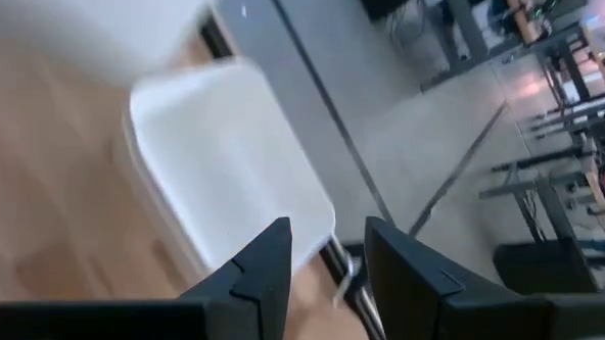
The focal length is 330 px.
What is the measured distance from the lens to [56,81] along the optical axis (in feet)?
1.00

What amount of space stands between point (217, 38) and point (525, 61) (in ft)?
16.57

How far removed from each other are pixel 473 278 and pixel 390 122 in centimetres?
259.4

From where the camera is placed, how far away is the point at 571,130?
4033 mm

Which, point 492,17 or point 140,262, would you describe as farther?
point 492,17

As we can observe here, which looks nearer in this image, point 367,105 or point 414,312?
point 414,312

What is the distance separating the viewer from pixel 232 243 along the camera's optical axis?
372 mm

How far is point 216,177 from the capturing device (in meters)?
0.38

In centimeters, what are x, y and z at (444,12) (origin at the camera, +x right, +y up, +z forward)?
(130.0, 144.6, 308.1)

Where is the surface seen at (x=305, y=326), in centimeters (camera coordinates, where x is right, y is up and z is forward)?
(0.3, -17.8, 37.6)

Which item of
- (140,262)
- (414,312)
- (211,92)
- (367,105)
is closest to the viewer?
(414,312)

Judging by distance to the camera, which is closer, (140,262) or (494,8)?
(140,262)

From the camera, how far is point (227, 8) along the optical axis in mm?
1707

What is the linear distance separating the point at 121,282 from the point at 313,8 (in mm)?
2284

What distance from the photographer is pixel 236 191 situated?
0.38 meters

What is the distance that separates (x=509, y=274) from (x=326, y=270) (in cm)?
339.4

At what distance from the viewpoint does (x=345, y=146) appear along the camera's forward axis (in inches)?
82.42

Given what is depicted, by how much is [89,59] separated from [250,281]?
1.141 feet

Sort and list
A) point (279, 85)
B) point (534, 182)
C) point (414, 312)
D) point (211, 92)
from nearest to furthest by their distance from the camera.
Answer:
1. point (414, 312)
2. point (211, 92)
3. point (279, 85)
4. point (534, 182)

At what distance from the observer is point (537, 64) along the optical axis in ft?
13.97

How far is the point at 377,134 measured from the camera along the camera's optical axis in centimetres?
238.7

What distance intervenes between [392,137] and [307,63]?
904mm

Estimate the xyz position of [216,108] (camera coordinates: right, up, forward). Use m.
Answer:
(-0.096, 0.068, 0.370)
